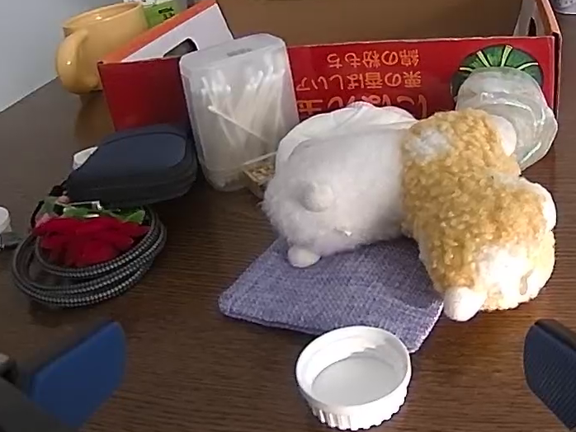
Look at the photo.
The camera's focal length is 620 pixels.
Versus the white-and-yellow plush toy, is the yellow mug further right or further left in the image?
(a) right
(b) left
(b) left
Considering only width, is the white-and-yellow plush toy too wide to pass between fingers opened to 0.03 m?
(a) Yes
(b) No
(a) Yes
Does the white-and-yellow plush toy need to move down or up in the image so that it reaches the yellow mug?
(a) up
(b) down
(a) up
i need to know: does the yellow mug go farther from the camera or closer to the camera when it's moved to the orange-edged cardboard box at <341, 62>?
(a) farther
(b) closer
(b) closer
